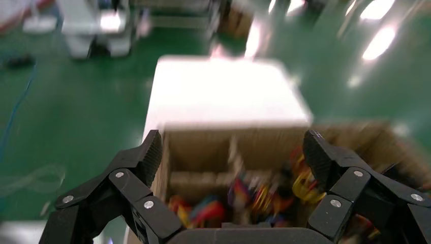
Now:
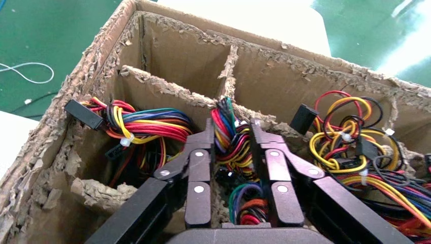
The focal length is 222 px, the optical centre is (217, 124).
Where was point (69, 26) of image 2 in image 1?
[68, 131]
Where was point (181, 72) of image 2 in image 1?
[199, 160]
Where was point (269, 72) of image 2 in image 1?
[257, 143]
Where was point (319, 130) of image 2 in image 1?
[300, 174]
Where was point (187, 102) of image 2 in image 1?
[216, 184]
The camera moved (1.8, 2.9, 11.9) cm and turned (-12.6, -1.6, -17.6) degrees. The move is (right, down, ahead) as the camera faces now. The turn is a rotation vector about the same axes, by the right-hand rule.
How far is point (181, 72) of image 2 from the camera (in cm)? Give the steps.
Match in image 1: (199, 160)
Lens distortion: small
Without the rotation = (199, 160) rotated by (12.6, 1.6, 17.6) degrees = (203, 105)
Shift in y = 105 − 72 = 33 px
Pixels from centre = 105 − 124 = -19 px
Depth = (focal length × move down − pixels from centre × move ahead) / shift = (222 × 2.9 − (-19) × 11.9) / 33 = (643.8 − (-226.1)) / 33 = 869.9 / 33 = 26.4 cm
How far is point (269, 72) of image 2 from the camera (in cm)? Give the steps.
Match in image 1: (257, 143)
Lens distortion: small
Without the rotation = (257, 143) rotated by (12.6, 1.6, 17.6) degrees = (263, 107)
Shift in y = 107 − 72 = 35 px
Pixels from centre = 107 − 124 = -17 px
Depth = (focal length × move down − pixels from centre × move ahead) / shift = (222 × 2.9 − (-17) × 11.9) / 35 = (643.8 − (-202.3)) / 35 = 846.1 / 35 = 24.2 cm
